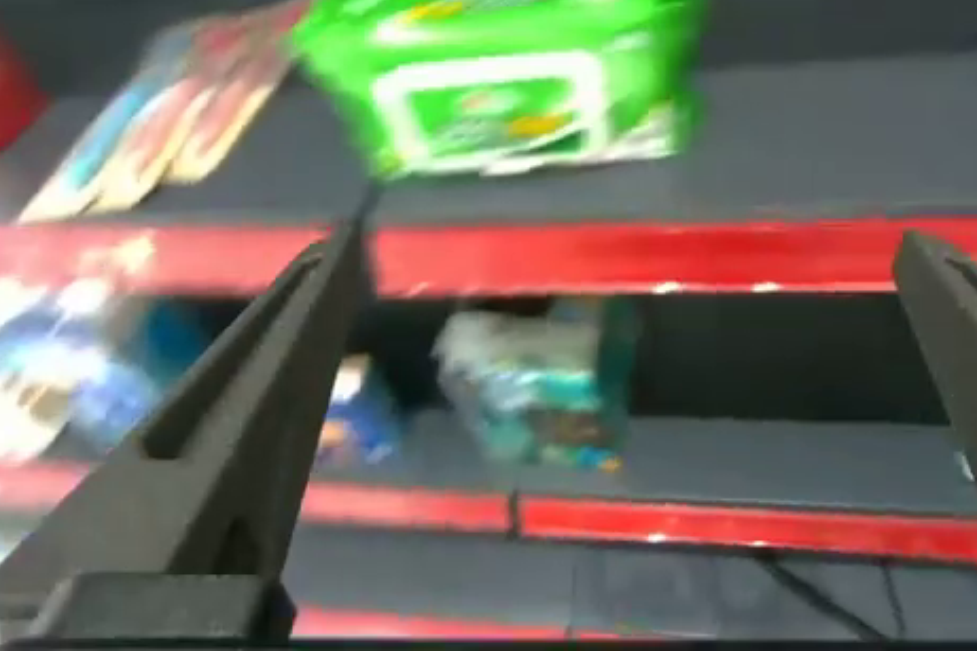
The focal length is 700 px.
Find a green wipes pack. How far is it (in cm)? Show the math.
Location: (503, 68)
Edge pixels: (329, 91), (691, 46)
Size in the image = sqrt((691 - 329)^2 + (91 - 46)^2) = 365 px
Actual size ≈ 19.2 cm
Depth = focal length * actual size / size in the image = 700 * 19.2 / 365 = 36.8 cm
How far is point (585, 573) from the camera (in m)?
0.97
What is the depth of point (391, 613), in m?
0.98
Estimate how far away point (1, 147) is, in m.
0.50
